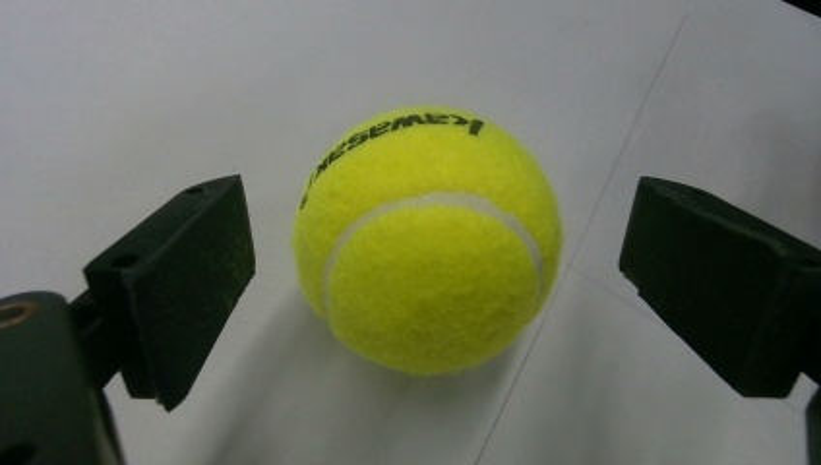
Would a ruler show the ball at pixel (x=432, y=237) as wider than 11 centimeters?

no

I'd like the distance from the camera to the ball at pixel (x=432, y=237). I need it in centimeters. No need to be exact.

8 centimeters

